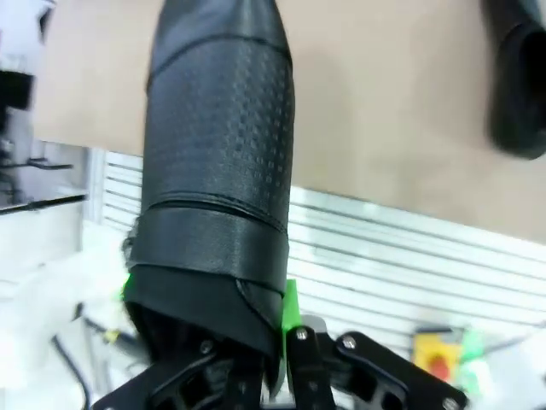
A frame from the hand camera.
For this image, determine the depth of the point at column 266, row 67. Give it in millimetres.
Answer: approx. 119 mm
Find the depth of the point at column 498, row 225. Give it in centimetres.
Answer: approx. 29.4 cm
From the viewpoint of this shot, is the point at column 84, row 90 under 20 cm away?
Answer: no
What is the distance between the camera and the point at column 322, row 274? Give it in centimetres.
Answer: approx. 50.8 cm
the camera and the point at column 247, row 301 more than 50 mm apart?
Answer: yes
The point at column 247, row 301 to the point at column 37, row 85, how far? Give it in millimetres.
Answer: approx. 675 mm
